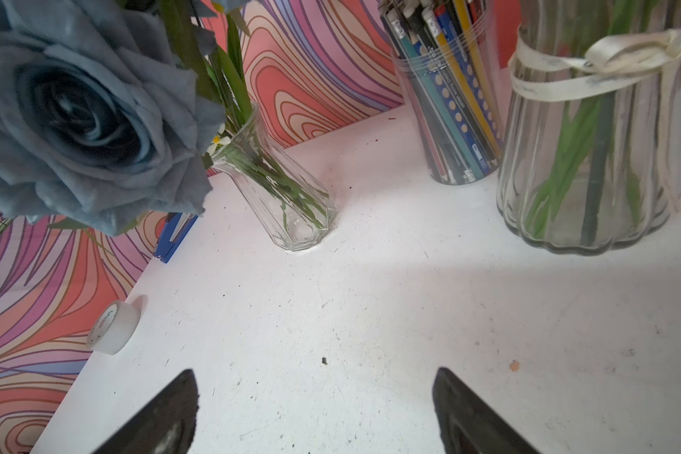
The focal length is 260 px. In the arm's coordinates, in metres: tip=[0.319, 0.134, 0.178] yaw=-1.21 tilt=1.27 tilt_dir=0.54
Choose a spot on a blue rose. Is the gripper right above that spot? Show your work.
Blue rose: pixel (89, 163)
Going straight down, the gripper lands at: (428, 446)
Gap right in the picture ~ -0.066 m
Gap up in the picture ~ 0.070 m
Picture right, in the arm's axes = (cos(yaw), sin(yaw)) = (cos(-1.21), sin(-1.21)) = (0.353, -0.936)
Picture up, in the arm's axes = (-sin(yaw), cos(yaw)) = (0.936, 0.353)
Move = gap right * picture right + gap up * picture up = -0.066 * (0.353, -0.936) + 0.070 * (0.936, 0.353) = (0.042, 0.086) m
Goal = tip + move = (0.319, 0.134) + (0.042, 0.086) = (0.361, 0.220) m
Distance to move = sqrt(0.042**2 + 0.086**2) = 0.096 m
Lined up (within 0.02 m)? 0.096 >= 0.02, so no
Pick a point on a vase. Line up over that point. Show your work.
Vase: pixel (289, 200)
Going straight down, the gripper lands at: (428, 446)
Gap right in the picture ~ -0.094 m
Gap up in the picture ~ 0.242 m
Picture right, in the arm's axes = (cos(yaw), sin(yaw)) = (cos(-1.21), sin(-1.21)) = (0.353, -0.936)
Picture up, in the arm's axes = (-sin(yaw), cos(yaw)) = (0.936, 0.353)
Move = gap right * picture right + gap up * picture up = -0.094 * (0.353, -0.936) + 0.242 * (0.936, 0.353) = (0.193, 0.173) m
Goal = tip + move = (0.319, 0.134) + (0.193, 0.173) = (0.512, 0.307) m
Distance to move = sqrt(0.193**2 + 0.173**2) = 0.259 m
Lined up before the move (within 0.02 m)? 0.259 >= 0.02, so no
